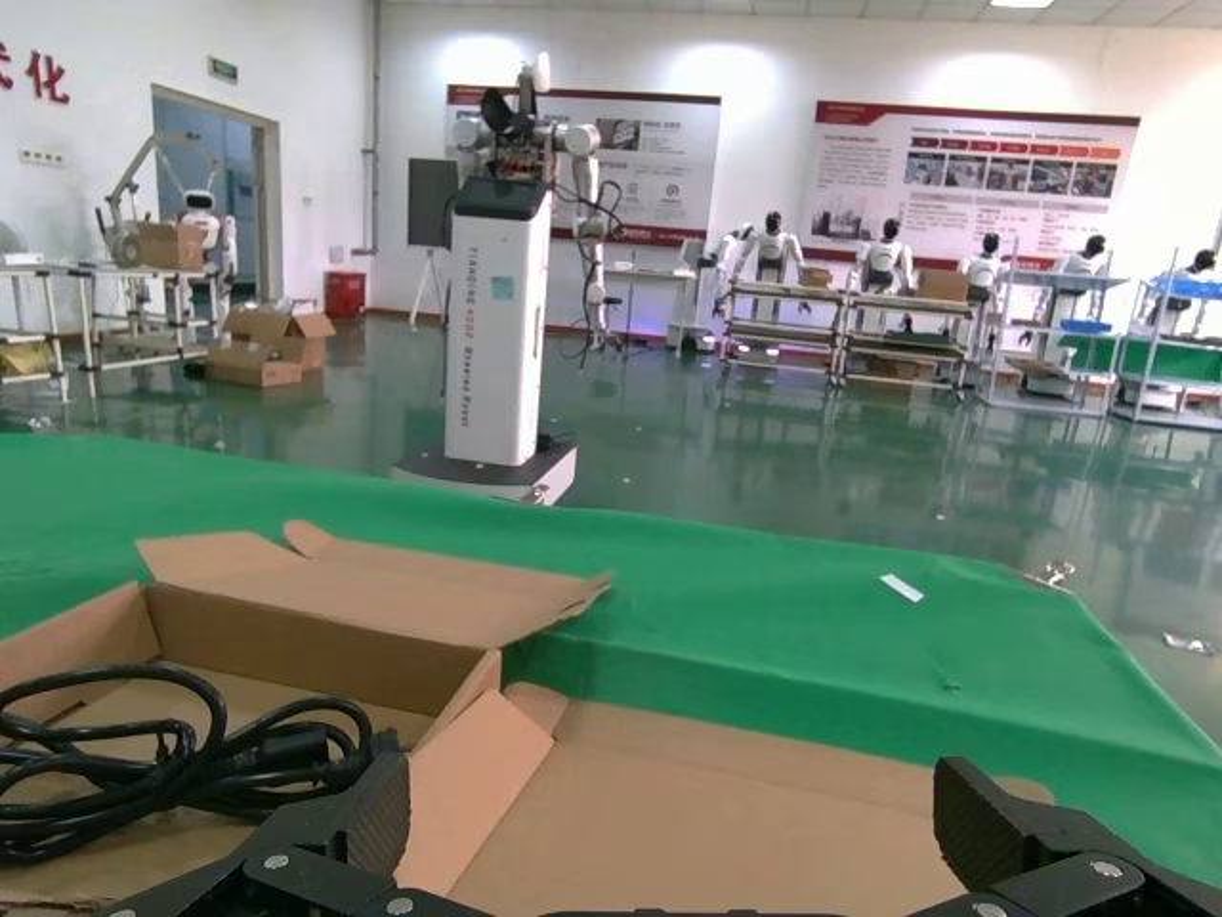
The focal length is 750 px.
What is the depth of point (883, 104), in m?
5.828
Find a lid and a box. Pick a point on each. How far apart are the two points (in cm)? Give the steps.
Lid: pixel (392, 591), depth ≈ 56.3 cm
Box: pixel (940, 285), depth ≈ 565.6 cm
Gap across the image ≈ 300.8 cm
Depth gap = 565.6 - 56.3 = 509.3 cm
Total distance = sqrt(gap across the image^2 + depth gap^2) = sqrt(300.8^2 + 509.3^2) = 591.5 cm
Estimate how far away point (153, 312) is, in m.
4.839
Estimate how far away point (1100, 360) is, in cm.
516.3
